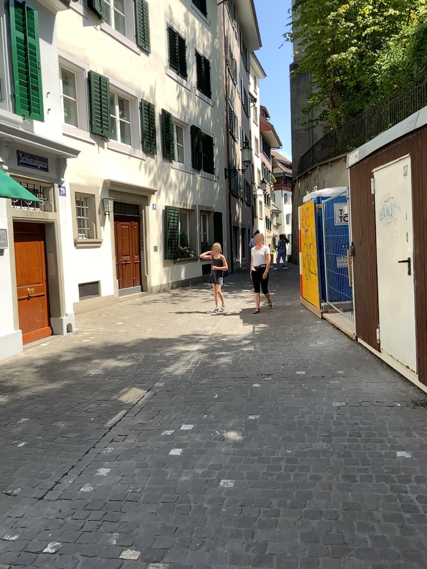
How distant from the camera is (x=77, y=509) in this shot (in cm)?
281

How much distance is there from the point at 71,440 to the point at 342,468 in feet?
6.86

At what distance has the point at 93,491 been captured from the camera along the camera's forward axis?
3.00 metres

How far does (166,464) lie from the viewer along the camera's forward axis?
10.8 feet

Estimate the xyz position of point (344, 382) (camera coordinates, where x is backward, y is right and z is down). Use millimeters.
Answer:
(-4738, 1304, 996)

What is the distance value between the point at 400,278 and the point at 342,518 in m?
2.69

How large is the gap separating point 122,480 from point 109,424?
100cm

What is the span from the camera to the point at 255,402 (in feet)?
14.4

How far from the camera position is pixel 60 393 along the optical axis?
4.87 metres

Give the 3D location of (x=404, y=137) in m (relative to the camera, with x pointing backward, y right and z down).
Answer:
(-4.33, 1.74, -1.33)

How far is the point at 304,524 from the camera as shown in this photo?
8.21 feet

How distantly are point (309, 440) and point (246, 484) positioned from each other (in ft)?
2.48

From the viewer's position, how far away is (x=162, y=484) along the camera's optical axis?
302cm

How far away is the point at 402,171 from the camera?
14.3ft

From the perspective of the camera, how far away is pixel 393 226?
4.68 meters

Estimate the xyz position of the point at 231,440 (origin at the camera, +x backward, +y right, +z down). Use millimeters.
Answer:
(-3609, 129, 1199)
